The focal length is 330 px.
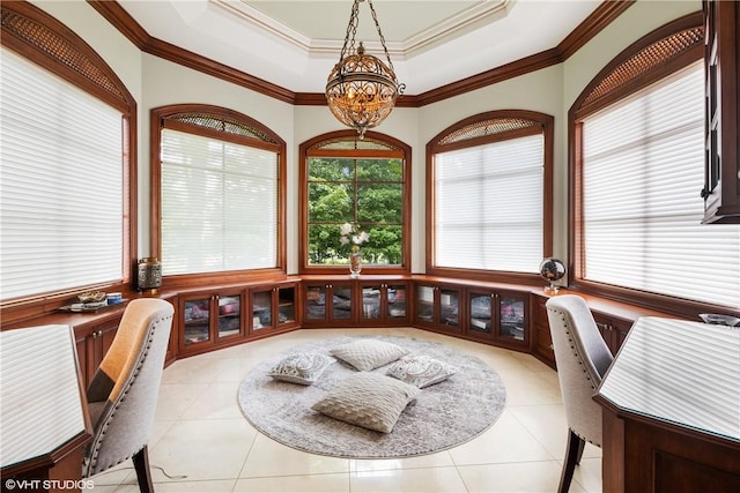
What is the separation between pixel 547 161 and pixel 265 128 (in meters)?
3.80

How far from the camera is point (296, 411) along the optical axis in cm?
255

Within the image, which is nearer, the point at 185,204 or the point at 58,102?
the point at 58,102

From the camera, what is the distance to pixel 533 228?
13.7ft

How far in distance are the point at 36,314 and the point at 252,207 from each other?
8.63 ft

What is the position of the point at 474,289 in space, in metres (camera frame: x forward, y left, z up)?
(4.30, -1.37, -0.56)

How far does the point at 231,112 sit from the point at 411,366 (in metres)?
3.89

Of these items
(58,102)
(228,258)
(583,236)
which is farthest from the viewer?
(228,258)

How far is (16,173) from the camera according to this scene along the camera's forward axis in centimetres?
232

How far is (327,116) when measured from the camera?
5098mm

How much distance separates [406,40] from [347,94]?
217 centimetres

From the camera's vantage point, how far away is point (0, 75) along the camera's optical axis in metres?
2.21

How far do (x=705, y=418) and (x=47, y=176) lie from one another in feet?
13.1

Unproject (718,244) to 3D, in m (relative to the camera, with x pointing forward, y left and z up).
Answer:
(2.21, -2.35, 0.02)

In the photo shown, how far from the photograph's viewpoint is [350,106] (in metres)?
2.57

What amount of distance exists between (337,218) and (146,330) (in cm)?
388

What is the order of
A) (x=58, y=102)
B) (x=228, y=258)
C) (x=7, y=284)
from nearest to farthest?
1. (x=7, y=284)
2. (x=58, y=102)
3. (x=228, y=258)

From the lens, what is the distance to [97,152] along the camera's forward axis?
3064 mm

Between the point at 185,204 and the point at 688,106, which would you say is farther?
the point at 185,204

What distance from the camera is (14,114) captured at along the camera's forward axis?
230 centimetres

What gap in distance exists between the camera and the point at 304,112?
5.09m

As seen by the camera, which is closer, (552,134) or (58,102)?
(58,102)

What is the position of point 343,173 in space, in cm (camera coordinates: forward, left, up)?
(522, 41, 116)
